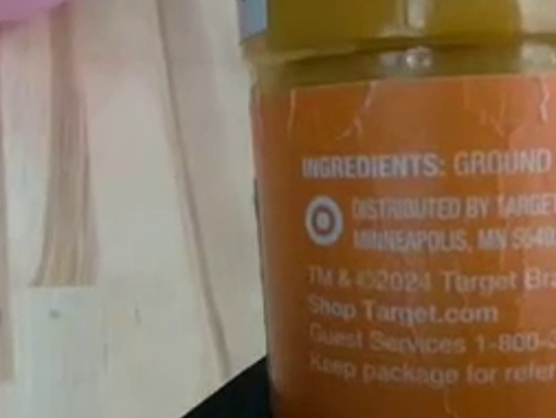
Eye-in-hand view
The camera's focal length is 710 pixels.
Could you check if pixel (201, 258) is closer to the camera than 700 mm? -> yep
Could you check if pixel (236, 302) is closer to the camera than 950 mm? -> yep
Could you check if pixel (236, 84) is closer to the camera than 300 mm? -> nope
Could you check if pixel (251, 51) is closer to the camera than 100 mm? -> yep
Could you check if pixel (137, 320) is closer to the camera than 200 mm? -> nope
